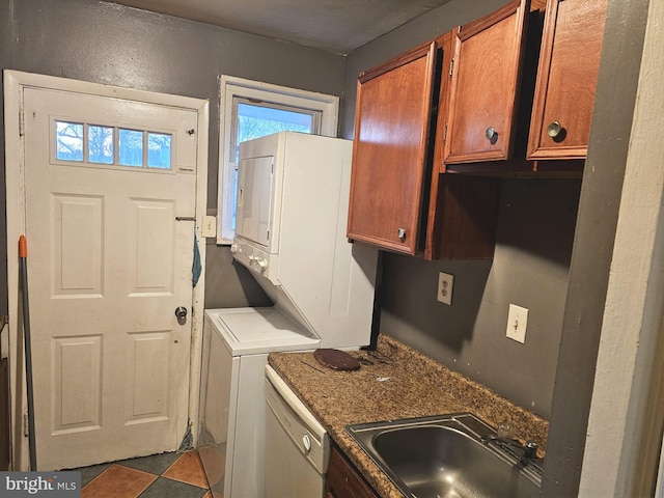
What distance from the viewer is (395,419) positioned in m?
1.47

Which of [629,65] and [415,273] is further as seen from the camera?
[415,273]

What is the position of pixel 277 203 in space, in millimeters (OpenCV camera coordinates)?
(-239, -198, 1903)

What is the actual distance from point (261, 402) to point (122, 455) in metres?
1.09

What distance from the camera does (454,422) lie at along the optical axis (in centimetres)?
150

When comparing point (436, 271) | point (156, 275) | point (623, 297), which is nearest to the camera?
point (623, 297)

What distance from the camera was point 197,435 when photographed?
259 centimetres

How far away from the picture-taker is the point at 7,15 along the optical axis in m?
1.99

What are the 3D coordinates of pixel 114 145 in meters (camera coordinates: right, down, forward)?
(-1.12, -0.53, 2.24)

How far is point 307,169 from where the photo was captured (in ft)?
6.32

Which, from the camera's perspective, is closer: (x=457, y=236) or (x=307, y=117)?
(x=457, y=236)

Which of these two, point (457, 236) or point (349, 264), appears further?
point (349, 264)

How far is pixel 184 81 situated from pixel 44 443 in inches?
80.7

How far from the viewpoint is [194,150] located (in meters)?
2.39

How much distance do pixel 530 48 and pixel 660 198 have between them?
2.71ft

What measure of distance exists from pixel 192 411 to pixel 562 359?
2422 mm

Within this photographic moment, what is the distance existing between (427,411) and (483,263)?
583mm

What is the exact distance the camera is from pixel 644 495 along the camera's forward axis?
1.67 ft

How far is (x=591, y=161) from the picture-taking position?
22.6 inches

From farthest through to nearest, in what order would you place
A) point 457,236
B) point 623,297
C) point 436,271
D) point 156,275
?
point 156,275, point 436,271, point 457,236, point 623,297

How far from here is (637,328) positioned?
0.50m

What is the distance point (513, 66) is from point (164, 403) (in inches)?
95.3

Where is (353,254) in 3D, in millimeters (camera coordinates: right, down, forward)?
(103, 28, 2092)
